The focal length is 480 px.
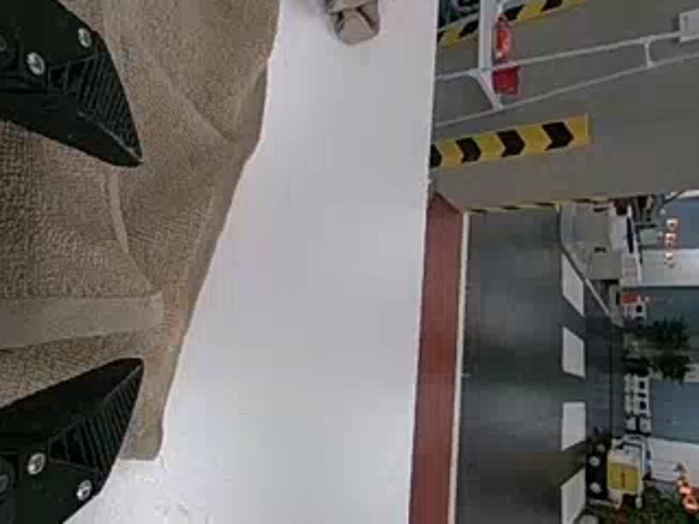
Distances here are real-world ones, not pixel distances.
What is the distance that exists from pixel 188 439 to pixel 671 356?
1457.2 centimetres

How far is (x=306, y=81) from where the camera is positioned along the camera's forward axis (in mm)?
365

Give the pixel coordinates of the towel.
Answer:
(14, 219)

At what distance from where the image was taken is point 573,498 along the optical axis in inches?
243.79

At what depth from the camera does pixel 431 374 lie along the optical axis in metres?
2.60

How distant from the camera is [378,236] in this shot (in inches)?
17.41

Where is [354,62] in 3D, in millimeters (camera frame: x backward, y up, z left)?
(-423, 179, -4)

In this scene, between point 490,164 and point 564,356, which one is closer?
point 490,164

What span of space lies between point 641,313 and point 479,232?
11.30m

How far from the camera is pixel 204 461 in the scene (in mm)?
270

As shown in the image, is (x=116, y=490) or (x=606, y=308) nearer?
(x=116, y=490)

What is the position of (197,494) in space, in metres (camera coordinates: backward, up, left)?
(-0.265, -0.133, 0.087)

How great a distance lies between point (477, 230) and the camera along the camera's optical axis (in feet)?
11.05

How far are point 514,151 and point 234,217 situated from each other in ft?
6.72

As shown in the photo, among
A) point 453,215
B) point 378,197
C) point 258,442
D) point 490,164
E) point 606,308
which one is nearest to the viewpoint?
point 258,442

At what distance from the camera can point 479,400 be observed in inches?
129.33

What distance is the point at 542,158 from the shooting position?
7.244 ft

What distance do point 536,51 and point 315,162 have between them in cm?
214.6
